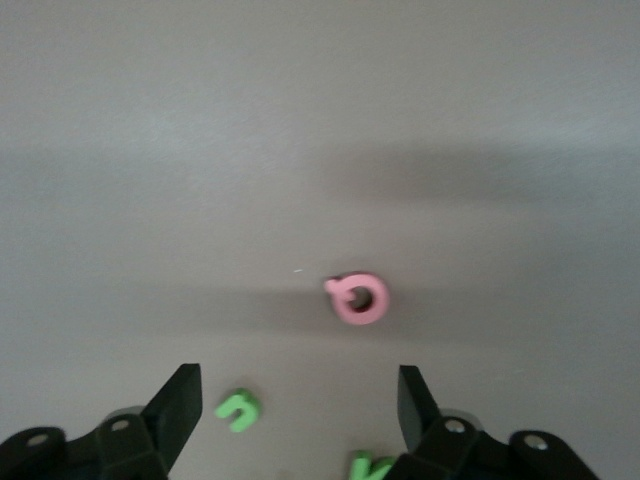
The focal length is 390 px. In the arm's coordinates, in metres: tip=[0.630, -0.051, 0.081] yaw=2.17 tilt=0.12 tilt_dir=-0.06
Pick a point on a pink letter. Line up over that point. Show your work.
Pink letter: pixel (358, 299)
Going straight down, the gripper lands at: (317, 316)
Error right in the picture: about 0.026 m
Error up in the picture: about 0.011 m
Picture right, in the arm's axes = (cos(yaw), sin(yaw)) = (cos(2.17), sin(2.17)) = (-0.564, 0.826)
Picture up, in the arm's axes = (-sin(yaw), cos(yaw)) = (-0.826, -0.564)
Move = error right * picture right + error up * picture up = 0.026 * (-0.564, 0.826) + 0.011 * (-0.826, -0.564) = (-0.024, 0.015) m
Goal = tip + move = (0.630, -0.051) + (-0.024, 0.015) = (0.606, -0.036) m
Distance to move = sqrt((-0.024)^2 + 0.015^2) = 0.028 m
Lined up before moving (within 0.02 m)? 0.028 >= 0.02, so no
